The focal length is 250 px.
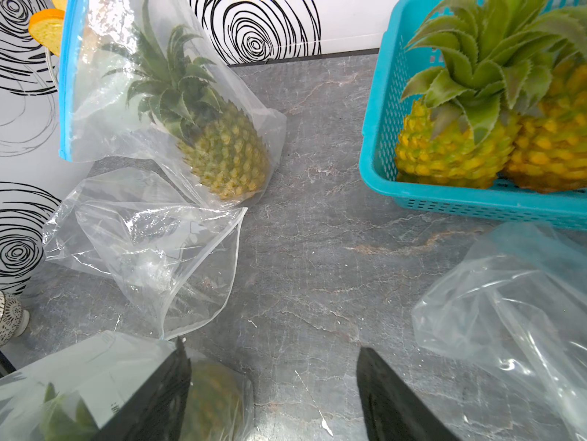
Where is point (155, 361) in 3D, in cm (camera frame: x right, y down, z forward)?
(-11.8, 11.1, 20.0)

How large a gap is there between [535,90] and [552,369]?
16.4 centimetres

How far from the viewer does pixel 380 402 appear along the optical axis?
79 millimetres

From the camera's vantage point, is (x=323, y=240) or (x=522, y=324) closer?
(x=522, y=324)

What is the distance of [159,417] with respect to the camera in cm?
6.8

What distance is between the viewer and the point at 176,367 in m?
0.08

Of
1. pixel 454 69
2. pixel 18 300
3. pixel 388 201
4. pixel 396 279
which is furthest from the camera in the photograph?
pixel 18 300

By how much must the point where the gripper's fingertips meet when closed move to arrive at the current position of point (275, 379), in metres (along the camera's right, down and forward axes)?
(-0.016, 0.133, 0.208)

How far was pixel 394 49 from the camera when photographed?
29.7 centimetres

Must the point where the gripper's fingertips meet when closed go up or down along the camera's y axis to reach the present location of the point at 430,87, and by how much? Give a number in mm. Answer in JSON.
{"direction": "up", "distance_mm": 140}

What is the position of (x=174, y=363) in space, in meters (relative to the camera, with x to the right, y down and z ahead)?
(-0.040, 0.044, 0.079)

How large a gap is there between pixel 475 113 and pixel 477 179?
7.9 cm

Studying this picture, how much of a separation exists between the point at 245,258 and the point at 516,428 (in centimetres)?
32.7

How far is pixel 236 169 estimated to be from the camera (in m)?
0.33

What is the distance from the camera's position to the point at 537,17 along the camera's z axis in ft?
0.49

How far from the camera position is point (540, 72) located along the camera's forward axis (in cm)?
16.1

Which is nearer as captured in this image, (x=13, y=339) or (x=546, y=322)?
(x=546, y=322)

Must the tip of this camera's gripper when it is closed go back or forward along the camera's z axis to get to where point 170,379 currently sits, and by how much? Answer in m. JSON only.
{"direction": "back", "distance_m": 0.022}

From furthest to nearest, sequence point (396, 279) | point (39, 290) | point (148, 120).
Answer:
point (39, 290), point (396, 279), point (148, 120)

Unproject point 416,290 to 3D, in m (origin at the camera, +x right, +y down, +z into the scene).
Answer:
(0.139, 0.074, 0.295)

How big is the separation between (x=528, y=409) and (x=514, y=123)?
0.767 ft

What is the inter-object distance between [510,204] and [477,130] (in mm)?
61

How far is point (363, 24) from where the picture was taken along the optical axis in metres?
0.44

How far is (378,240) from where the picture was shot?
12.86 inches

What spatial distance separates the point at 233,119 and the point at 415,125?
0.20 m

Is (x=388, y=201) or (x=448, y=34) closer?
(x=448, y=34)

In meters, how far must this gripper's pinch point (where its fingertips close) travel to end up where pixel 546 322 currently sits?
0.17
